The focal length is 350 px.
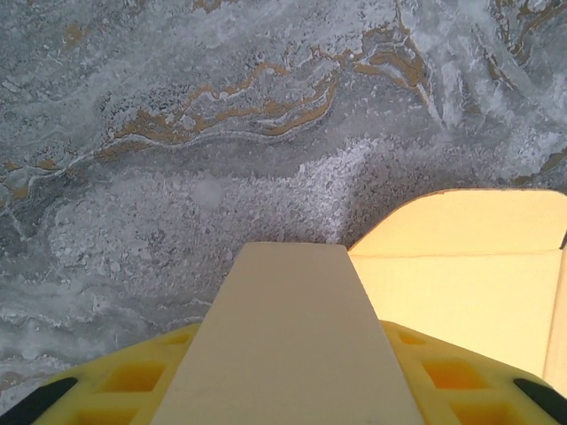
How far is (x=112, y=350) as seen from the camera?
5.74 inches

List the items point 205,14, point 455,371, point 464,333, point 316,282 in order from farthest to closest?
1. point 464,333
2. point 205,14
3. point 316,282
4. point 455,371

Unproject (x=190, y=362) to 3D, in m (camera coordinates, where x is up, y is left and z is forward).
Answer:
(-0.027, 0.017, 0.062)

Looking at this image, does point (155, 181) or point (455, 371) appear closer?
point (455, 371)

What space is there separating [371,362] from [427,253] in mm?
92

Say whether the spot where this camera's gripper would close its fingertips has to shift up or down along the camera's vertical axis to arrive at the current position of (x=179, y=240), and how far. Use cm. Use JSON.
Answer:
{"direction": "up", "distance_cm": 2.4}

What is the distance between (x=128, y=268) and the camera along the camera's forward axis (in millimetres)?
141

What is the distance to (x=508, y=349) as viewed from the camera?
0.162 meters

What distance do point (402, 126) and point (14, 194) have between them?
6.12 inches

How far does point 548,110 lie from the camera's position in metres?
0.151

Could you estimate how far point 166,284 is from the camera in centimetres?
14.4

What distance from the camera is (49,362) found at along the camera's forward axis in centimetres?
14.3

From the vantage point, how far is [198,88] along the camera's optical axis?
0.133 m

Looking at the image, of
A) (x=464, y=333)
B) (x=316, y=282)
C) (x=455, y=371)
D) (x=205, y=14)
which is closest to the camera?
(x=455, y=371)

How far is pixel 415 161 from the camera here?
14.8 cm

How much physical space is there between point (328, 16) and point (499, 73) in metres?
0.077

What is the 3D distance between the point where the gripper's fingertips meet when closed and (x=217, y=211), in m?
0.067

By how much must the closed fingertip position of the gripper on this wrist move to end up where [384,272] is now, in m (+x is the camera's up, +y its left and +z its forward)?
(0.010, -0.039, 0.053)

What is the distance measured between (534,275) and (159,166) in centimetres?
16.9

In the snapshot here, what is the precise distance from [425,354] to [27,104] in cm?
15.3

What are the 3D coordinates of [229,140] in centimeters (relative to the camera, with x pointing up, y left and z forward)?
(2.9, 2.3, 13.7)

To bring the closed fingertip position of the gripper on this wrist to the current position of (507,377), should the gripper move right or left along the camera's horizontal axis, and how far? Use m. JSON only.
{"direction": "right", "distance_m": 0.038}

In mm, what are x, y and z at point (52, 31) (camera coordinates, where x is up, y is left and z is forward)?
(65, 85, 124)

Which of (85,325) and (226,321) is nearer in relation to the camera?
(226,321)

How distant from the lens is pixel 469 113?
0.147 metres

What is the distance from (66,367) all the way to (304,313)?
4.96 inches
